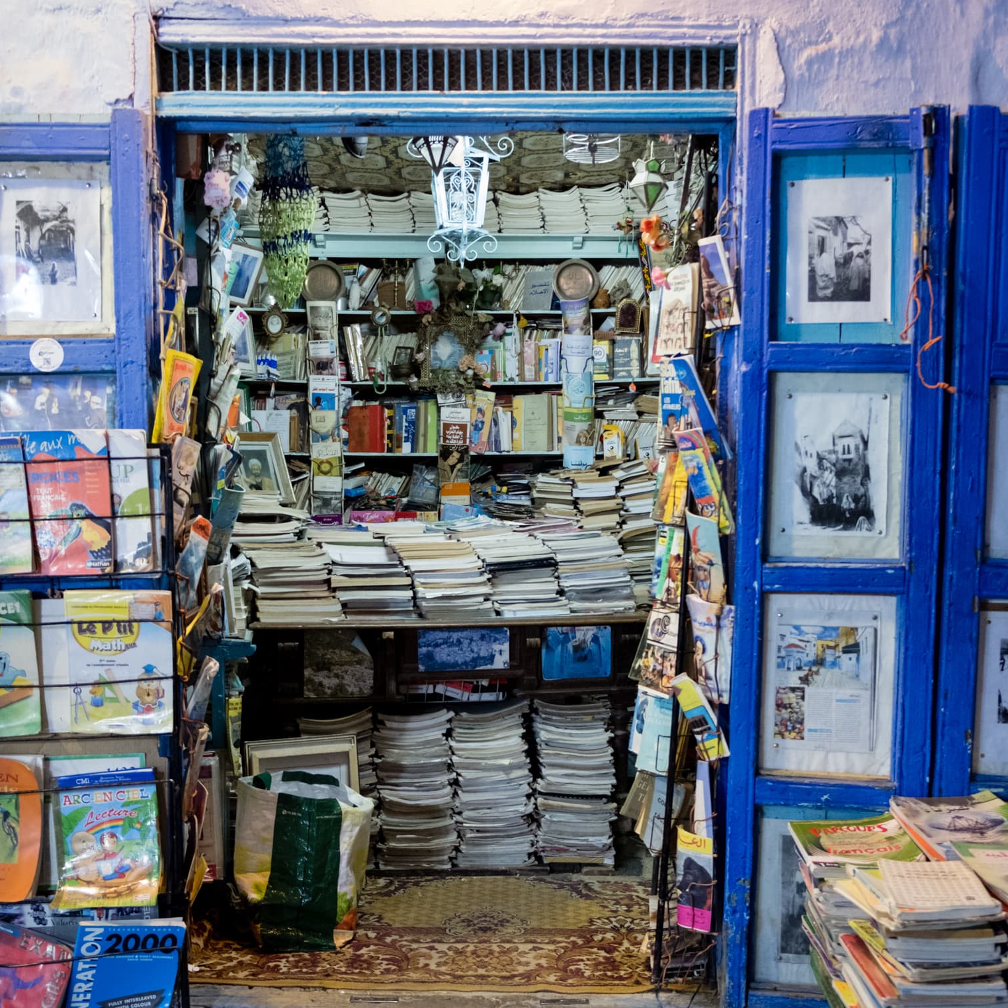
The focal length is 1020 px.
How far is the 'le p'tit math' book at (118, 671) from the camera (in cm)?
261.9
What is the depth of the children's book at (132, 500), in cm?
259.4
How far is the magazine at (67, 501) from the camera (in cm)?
257.6
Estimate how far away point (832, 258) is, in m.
2.69
